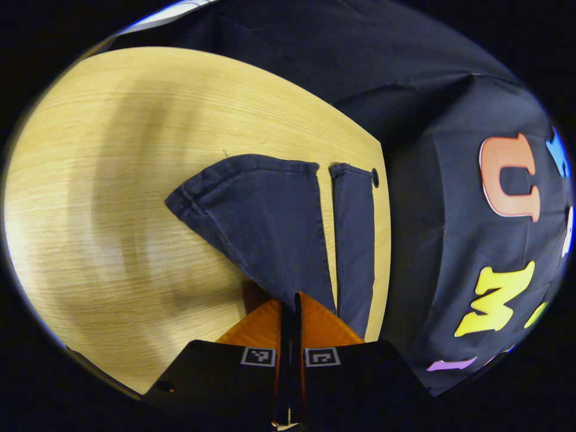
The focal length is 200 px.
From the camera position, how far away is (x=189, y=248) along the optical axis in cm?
11.6

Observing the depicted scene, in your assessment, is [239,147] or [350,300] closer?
[239,147]

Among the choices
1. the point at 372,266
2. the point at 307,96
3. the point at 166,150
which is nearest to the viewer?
the point at 166,150

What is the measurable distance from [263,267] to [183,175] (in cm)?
10.0

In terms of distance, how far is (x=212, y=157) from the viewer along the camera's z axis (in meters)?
0.13

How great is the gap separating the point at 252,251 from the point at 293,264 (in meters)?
0.05

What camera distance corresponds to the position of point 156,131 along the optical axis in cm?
9.5

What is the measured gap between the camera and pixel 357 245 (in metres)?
0.30

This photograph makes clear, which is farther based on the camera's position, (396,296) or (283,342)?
(396,296)

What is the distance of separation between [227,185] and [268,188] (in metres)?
0.04

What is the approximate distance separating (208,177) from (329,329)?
0.427 ft

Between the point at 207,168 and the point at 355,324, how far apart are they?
386mm

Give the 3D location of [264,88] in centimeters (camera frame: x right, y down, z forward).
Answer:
(-2.8, -16.0, 16.8)

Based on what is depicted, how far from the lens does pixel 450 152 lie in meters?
0.38

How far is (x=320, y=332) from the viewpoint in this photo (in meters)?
0.08

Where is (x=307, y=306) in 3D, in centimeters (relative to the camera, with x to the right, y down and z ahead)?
(1.3, 7.0, 11.6)

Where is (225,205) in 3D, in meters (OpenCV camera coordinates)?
(-0.044, -0.009, 0.131)

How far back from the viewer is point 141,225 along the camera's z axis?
0.09 meters

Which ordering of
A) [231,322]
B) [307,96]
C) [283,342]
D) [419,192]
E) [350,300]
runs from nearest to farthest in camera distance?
[283,342] → [231,322] → [307,96] → [350,300] → [419,192]

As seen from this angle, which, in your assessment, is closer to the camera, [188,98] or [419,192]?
[188,98]

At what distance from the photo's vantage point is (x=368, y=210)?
13.33 inches

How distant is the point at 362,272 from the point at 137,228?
34.1 cm

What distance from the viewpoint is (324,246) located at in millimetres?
221
